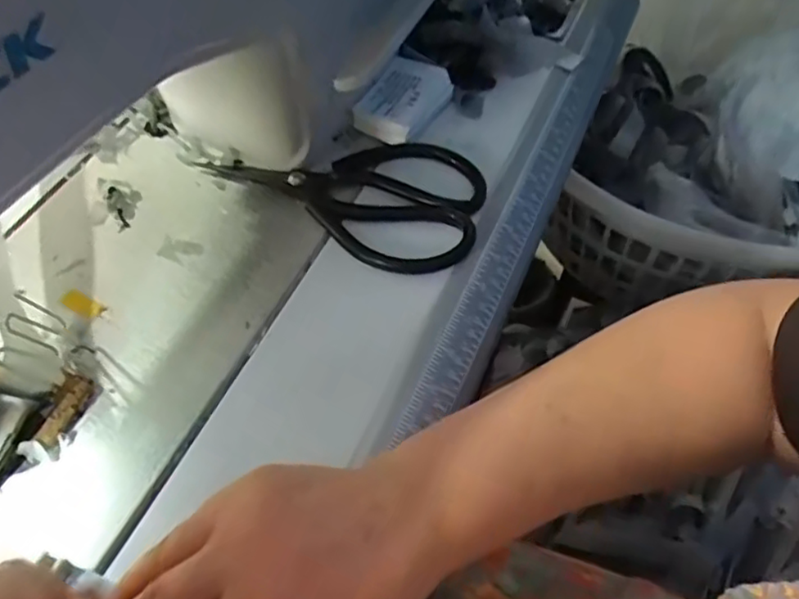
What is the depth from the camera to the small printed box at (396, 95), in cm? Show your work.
Edges: (435, 65), (374, 138)
Physical span across the view ≈ 6.6 cm
Span in pixels = sqrt((435 - 374)^2 + (138 - 65)^2) = 95 px
Focal length ≈ 640 px
Depth = focal length * physical span / span in pixels = 640 * 6.6 / 95 = 44.5 cm
